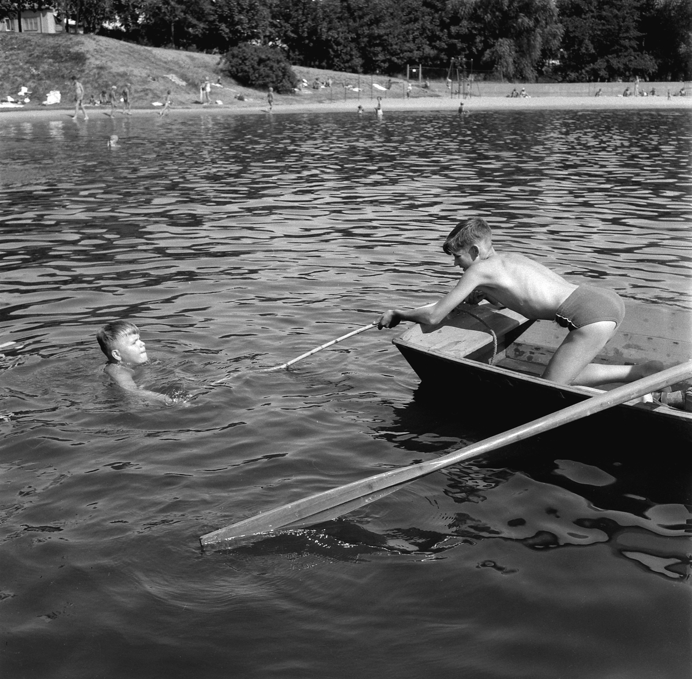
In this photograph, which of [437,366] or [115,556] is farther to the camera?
[437,366]

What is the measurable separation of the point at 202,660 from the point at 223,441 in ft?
8.85

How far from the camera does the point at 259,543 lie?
17.3 feet

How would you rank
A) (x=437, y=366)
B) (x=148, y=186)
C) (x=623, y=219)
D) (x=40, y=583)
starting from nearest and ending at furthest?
1. (x=40, y=583)
2. (x=437, y=366)
3. (x=623, y=219)
4. (x=148, y=186)

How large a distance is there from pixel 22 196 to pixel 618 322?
645 inches

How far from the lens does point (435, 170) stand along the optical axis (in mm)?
24156

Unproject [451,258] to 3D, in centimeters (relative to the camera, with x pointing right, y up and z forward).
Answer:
(167, 128, 1300)

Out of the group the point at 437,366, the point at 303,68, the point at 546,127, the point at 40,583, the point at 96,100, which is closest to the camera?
the point at 40,583

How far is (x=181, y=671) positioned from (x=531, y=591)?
2018 mm

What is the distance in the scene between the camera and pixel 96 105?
1989 inches

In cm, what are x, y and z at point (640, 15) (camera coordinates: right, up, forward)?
(2534, 2789, 7081)

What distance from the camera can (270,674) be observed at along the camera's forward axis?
4.15m

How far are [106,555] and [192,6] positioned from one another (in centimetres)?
6918

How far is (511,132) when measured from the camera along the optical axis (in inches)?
1446

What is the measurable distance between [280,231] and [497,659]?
39.3 feet

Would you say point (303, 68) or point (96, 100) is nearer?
point (96, 100)

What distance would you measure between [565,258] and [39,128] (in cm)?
3174

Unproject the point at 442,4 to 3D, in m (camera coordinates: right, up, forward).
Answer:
(8.56, 29.70, 72.94)

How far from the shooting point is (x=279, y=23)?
6956cm

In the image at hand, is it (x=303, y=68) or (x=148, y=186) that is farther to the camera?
(x=303, y=68)

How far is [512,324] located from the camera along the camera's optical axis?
8188 mm

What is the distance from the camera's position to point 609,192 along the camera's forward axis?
1945 cm

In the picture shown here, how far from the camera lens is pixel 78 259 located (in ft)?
43.2
